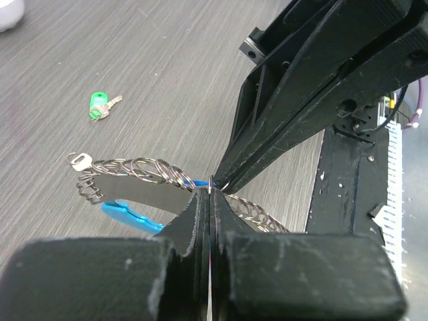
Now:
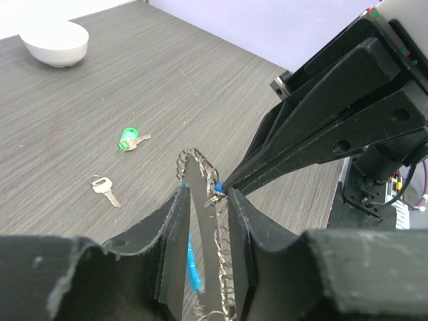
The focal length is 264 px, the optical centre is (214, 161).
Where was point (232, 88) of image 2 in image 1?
[203, 22]
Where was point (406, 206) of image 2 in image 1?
[399, 125]
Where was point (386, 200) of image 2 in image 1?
[379, 124]
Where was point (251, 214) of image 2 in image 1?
on the gripper
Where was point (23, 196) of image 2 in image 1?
[2, 189]
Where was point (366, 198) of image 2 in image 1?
[357, 125]
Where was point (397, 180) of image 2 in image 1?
[390, 98]
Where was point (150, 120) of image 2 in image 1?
[117, 79]
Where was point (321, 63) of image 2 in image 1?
moved
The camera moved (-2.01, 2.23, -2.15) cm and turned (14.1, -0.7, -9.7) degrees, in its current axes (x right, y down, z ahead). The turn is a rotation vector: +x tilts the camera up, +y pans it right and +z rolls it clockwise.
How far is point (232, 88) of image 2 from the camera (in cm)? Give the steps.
Match in image 1: (203, 22)
Lens distortion: small
Without the rotation = (203, 22) rotated by (-14.1, 0.7, 9.7) degrees = (223, 97)
Disparity in x = 223 - 232 = -9 px, too small to triangulate
Depth: about 58.2 cm
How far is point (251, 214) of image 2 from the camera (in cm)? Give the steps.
Match in image 1: it moves with the camera, so can't triangulate
Depth: about 10.2 cm
